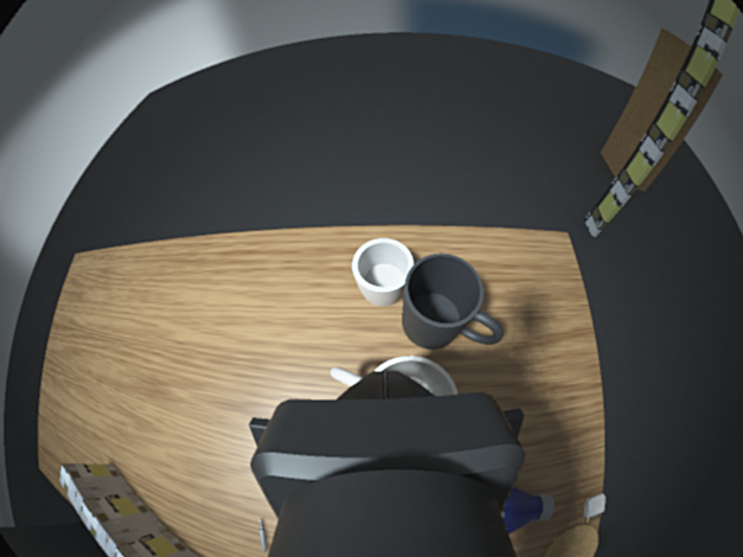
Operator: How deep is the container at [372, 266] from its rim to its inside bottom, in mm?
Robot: 43 millimeters.
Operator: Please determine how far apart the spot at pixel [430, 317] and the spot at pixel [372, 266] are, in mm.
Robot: 91 millimeters.
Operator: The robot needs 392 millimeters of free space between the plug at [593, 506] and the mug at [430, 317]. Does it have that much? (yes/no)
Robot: No.
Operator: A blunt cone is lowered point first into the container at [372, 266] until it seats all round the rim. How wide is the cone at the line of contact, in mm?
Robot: 53 millimeters.
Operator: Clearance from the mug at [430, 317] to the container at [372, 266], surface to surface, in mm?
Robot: 5 millimeters.
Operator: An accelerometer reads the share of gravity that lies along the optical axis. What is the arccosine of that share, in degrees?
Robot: 26 degrees.
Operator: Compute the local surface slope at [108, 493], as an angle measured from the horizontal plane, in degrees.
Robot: 90 degrees.
